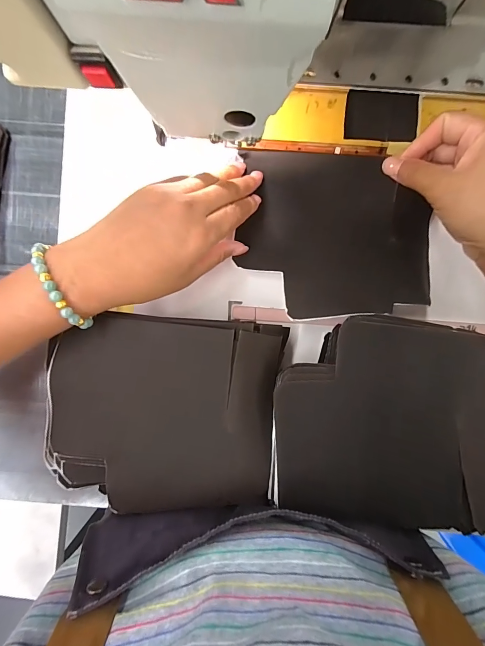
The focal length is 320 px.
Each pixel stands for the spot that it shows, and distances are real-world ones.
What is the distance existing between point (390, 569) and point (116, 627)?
17.8 cm

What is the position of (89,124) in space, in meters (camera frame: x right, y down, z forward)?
(-0.147, -0.190, 0.305)

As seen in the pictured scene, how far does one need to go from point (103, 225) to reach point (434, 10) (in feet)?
1.097

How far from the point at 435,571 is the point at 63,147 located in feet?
1.433

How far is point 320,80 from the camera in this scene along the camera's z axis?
0.271 m

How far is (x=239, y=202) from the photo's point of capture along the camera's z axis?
0.251 metres

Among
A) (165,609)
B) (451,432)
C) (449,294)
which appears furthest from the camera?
(449,294)

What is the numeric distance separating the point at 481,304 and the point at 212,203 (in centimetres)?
25.8

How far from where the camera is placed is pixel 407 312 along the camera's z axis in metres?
0.304

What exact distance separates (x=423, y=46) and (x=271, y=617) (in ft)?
1.434

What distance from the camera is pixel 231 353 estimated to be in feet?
0.795

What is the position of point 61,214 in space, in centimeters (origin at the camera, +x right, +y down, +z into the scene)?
(-16.7, -10.0, 29.6)

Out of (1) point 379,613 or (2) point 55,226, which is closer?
(1) point 379,613

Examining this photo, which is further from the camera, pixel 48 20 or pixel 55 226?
pixel 55 226

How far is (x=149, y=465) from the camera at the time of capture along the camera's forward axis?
0.246 m

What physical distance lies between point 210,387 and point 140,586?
5.27 inches

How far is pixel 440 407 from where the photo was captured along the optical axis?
0.771ft

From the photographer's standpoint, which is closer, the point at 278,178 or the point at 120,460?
the point at 120,460

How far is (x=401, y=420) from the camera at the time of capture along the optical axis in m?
0.240

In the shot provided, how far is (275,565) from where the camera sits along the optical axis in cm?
21.2

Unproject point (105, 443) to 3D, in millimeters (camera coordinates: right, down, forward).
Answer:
(-106, 93, 246)

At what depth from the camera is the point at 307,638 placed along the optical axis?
18.1cm

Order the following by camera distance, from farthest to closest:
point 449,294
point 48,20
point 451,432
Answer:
point 449,294
point 451,432
point 48,20
